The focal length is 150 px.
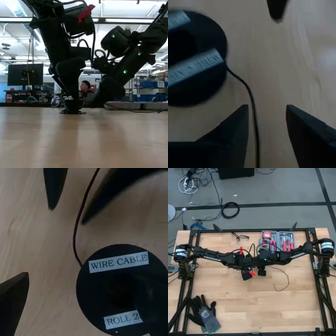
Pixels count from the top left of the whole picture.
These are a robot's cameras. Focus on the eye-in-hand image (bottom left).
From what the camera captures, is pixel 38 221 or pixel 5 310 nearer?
pixel 5 310

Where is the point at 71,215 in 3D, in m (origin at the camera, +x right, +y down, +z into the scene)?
(-0.013, -0.037, 0.152)

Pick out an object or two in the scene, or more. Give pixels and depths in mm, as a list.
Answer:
- spool [124, 288]: 112 mm

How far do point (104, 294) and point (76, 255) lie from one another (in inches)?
2.05

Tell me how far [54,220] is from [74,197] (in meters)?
0.032

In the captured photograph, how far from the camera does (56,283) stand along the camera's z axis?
0.490 ft

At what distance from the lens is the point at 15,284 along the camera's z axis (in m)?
0.080

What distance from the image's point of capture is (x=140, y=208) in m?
0.149

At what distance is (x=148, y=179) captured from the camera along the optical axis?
15.0 centimetres

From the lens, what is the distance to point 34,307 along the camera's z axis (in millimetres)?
149

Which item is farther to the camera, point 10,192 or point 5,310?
point 10,192

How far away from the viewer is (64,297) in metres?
0.148

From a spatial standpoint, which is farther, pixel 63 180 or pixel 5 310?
pixel 63 180

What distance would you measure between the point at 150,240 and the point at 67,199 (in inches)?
3.48

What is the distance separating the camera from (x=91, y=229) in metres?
0.150

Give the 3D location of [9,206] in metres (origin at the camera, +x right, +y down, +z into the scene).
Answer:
(-0.082, -0.050, 0.156)

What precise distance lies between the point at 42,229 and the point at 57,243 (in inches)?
0.87

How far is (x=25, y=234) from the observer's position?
15.3 cm
